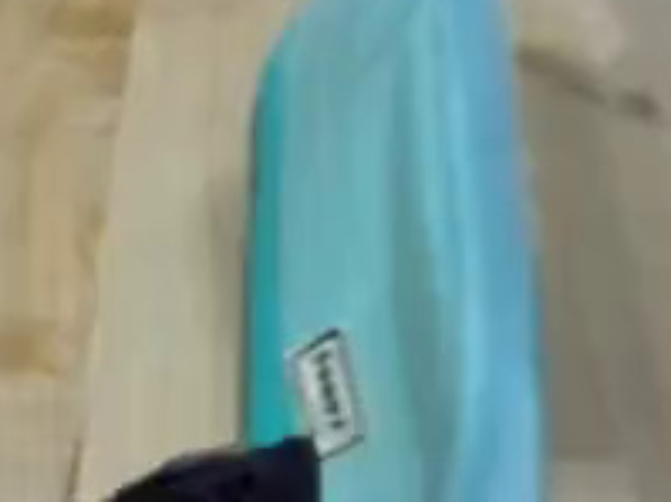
1. 48 centimeters — is the bag near (406, 267) closer than that to the camera?
yep
2. Is the gap between the camera and the spot at pixel (375, 244) smaller than 20 centimeters?
nope
3. Say the depth of the spot at pixel (5, 422). (in centimetres) Digits only.
33.5
4. The spot at pixel (35, 429) is how far from the camera? (in centimetres) Digits only.
33.5
5. From the viewpoint of this shot, is the spot at pixel (166, 409) under 20 centimeters away?
nope
6. Estimate how far from the lens the spot at pixel (106, 25) is. (in centimetres) Digits only.
44.8
7. What distance is the spot at pixel (561, 473) from the camera at? (in centimetres) Digits only.
35.2
8. What is the distance between the camera and the spot at pixel (200, 200)? (in centimetres) Digits only.
40.0
